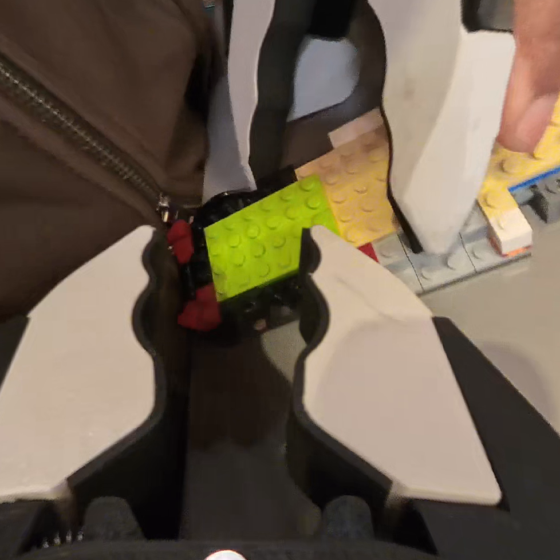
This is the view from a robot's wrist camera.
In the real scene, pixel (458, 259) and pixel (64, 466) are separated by 0.124 m, point to point.
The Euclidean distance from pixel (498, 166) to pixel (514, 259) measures 0.029 m.
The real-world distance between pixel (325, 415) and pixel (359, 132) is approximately 0.118 m.
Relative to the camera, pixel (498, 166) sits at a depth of 0.141 m.
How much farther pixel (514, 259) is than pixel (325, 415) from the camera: 0.073 m.
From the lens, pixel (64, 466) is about 0.064 m away.
